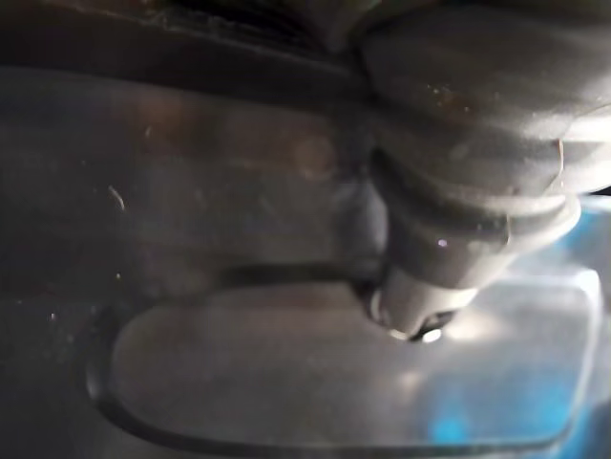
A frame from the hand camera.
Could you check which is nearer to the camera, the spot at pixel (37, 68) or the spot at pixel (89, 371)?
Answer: I'd say the spot at pixel (37, 68).
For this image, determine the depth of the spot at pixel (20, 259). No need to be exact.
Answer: Depth: 87 mm.
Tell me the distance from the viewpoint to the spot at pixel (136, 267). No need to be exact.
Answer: Estimated at 99 mm.
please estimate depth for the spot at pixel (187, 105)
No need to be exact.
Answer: Estimated at 86 mm.
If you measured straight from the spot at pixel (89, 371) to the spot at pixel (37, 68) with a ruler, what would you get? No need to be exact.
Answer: Approximately 98 mm.
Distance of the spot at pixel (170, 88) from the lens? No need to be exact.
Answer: 84 mm.
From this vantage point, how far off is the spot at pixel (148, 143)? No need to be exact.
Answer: 88 mm from the camera.
